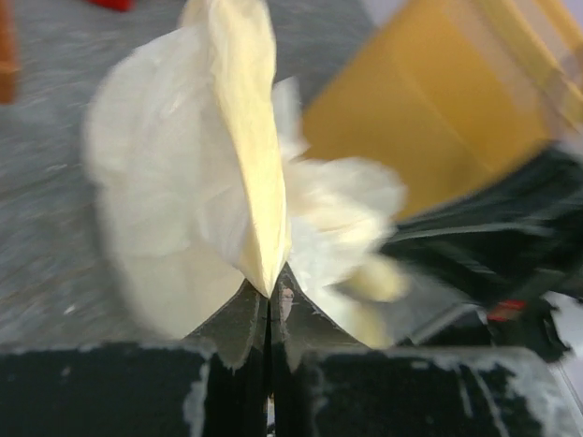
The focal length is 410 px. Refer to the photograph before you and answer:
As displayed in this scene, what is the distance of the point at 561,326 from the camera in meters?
0.474

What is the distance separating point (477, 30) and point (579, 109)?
110 mm

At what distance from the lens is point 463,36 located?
0.360 metres

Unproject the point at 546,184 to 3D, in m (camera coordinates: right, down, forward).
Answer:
(0.146, -0.019, 0.237)

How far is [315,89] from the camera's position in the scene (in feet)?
2.144

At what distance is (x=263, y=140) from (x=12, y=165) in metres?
0.315

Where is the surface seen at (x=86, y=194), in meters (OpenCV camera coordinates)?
(-0.190, -0.022, 0.365)

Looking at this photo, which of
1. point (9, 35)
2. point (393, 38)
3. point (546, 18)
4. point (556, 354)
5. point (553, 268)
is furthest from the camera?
point (546, 18)

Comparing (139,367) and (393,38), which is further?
(393,38)

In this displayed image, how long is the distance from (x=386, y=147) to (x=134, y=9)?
35.0 cm

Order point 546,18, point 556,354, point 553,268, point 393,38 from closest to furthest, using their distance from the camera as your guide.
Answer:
point 553,268, point 393,38, point 556,354, point 546,18

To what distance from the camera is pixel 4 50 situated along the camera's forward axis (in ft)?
1.088

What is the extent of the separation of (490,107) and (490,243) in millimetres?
191

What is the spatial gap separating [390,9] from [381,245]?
826 mm

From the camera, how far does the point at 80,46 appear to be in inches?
16.65

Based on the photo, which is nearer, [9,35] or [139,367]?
[139,367]

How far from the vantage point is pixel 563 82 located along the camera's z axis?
1.118 feet

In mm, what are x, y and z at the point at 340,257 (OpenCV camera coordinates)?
(29, 24, 245)

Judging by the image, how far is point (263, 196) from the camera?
117 mm

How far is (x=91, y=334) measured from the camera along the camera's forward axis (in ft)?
1.060

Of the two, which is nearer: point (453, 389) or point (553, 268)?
point (453, 389)

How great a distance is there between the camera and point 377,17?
0.924 metres

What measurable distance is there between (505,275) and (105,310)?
30.5cm
